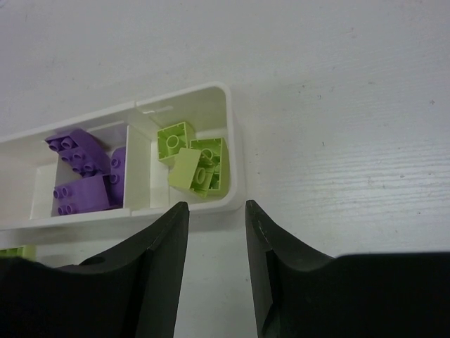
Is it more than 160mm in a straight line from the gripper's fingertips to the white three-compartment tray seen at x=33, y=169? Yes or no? yes
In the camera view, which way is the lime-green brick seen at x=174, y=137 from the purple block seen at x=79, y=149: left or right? right
